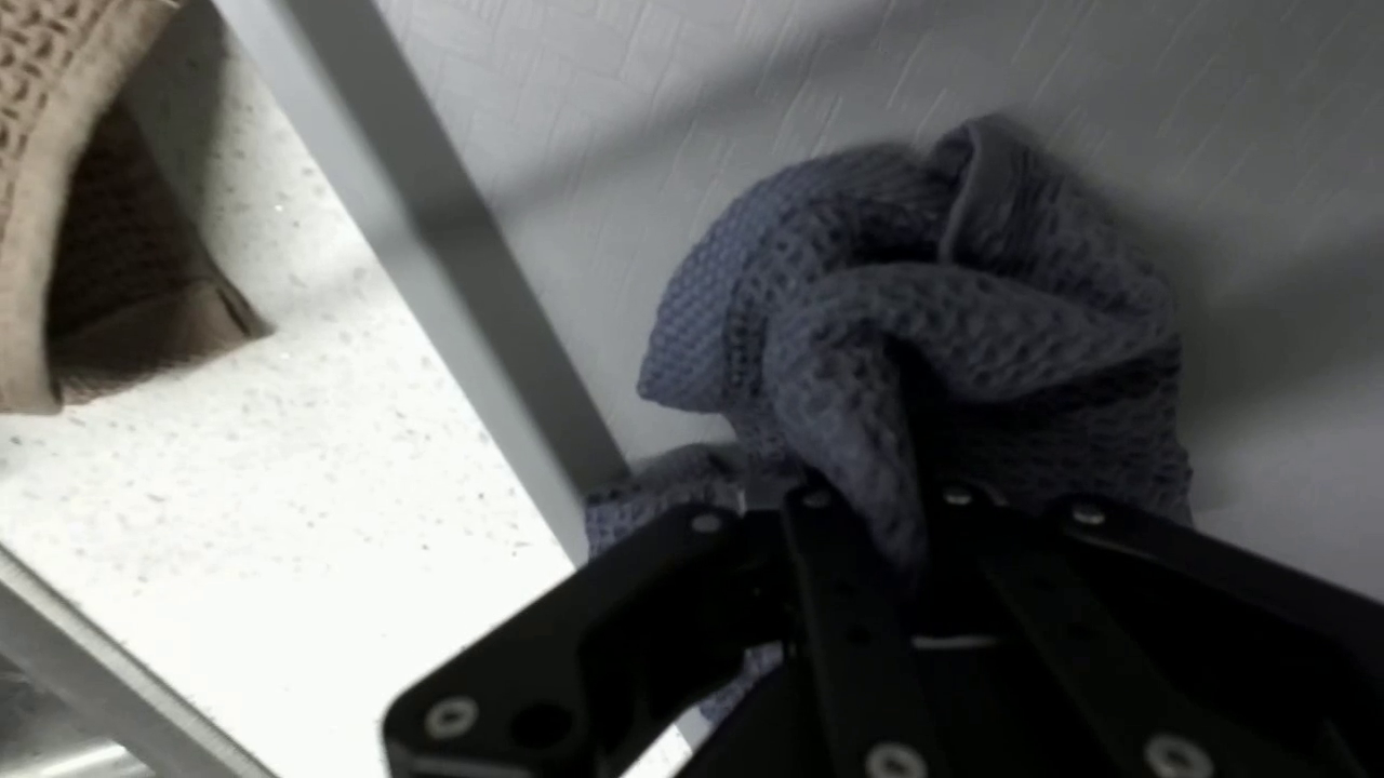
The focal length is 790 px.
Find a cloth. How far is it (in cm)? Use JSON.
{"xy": [915, 325], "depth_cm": 12.5}
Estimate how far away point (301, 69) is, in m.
0.140
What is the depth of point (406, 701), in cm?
8.7
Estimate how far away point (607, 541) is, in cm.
16.7
